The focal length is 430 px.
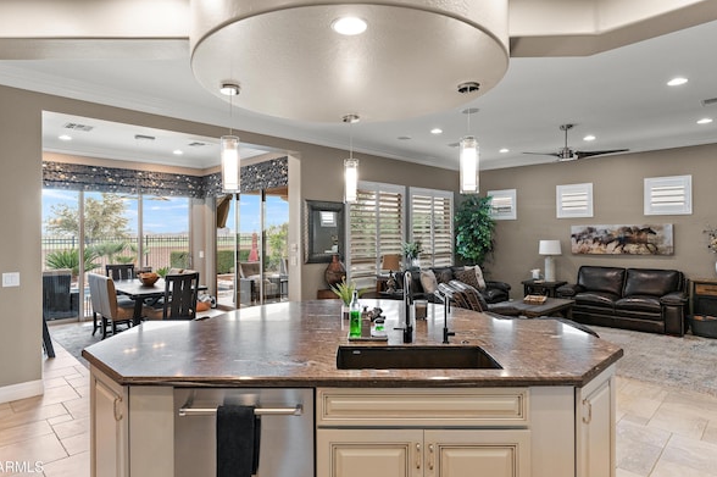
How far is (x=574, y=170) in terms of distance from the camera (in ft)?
25.6

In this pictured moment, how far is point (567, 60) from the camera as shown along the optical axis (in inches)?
143

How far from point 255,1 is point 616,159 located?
7475mm

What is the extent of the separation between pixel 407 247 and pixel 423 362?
514cm

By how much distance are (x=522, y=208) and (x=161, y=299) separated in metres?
6.63

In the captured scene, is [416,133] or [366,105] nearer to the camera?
[366,105]

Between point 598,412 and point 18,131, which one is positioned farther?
point 18,131

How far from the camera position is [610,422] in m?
2.08

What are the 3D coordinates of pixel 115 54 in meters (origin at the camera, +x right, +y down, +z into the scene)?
(-1.52, -1.15, 2.62)

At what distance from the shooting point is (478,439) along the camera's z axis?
1.79 m

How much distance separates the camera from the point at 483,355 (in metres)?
2.20

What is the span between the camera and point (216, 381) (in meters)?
1.77

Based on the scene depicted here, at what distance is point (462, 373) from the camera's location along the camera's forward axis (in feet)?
5.98

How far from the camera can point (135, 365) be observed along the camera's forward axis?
6.30ft

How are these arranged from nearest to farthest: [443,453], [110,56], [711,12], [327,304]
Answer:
1. [443,453]
2. [711,12]
3. [110,56]
4. [327,304]

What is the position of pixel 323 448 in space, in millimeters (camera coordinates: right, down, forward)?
(-145, 865, 1791)

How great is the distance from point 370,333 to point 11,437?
2.80 m

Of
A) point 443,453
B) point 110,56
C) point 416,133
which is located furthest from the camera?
point 416,133

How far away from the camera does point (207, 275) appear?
867 cm

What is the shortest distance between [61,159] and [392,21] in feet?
23.6

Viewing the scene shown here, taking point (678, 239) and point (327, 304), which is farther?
point (678, 239)

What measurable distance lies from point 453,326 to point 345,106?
1508mm

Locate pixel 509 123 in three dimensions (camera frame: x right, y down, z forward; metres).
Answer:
(1.98, -1.51, 5.71)
